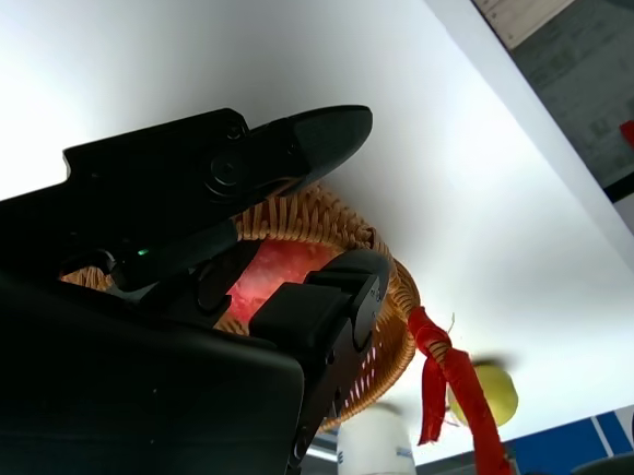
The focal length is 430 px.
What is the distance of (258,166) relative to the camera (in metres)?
0.090

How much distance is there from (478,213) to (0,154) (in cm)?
30.0

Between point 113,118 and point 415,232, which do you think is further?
point 415,232

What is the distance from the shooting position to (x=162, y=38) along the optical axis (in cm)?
20.1

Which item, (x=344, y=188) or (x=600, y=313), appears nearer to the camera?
(x=344, y=188)

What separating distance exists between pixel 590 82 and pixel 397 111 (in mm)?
1144

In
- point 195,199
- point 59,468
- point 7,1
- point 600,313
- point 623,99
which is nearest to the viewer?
point 59,468

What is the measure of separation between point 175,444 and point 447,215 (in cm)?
26.5

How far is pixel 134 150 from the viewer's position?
0.077 m

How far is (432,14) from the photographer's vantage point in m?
0.210

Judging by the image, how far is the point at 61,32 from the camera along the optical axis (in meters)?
0.194

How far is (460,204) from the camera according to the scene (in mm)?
297

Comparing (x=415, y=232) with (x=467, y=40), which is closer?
(x=467, y=40)

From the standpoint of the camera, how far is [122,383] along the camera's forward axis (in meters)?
0.064

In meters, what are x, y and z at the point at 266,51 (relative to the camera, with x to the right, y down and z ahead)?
(-0.025, -0.091, 0.211)

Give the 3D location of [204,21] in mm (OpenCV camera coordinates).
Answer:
(-52, -100, 198)

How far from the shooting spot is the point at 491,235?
0.323 meters

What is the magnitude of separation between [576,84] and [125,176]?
1.316 m

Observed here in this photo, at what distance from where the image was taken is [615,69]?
1.090m

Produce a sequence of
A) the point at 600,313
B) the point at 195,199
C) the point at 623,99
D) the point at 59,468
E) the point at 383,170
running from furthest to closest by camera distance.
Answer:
the point at 623,99, the point at 600,313, the point at 383,170, the point at 195,199, the point at 59,468

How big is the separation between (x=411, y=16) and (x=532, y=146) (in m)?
0.122

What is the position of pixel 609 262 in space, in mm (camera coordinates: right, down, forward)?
(250, 22, 369)

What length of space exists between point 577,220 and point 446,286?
111 mm
